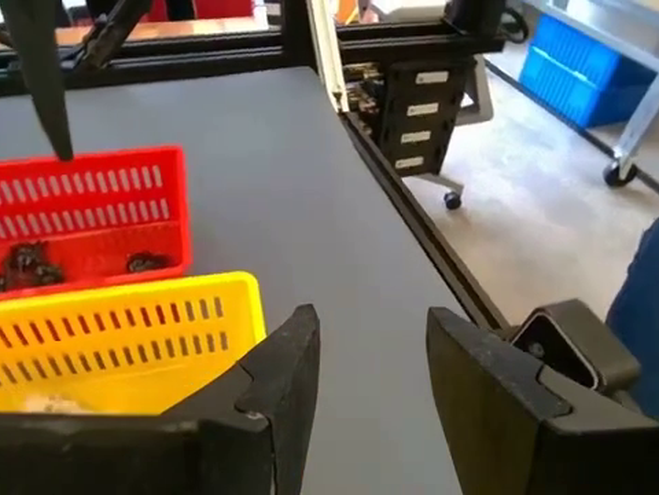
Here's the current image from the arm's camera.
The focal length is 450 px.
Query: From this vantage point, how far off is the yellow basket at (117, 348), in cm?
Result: Depth: 22 cm.
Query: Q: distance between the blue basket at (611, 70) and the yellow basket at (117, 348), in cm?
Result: Straight line: 243 cm.
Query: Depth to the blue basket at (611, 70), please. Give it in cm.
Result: That's 199 cm.
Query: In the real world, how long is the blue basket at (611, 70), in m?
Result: 0.56 m.
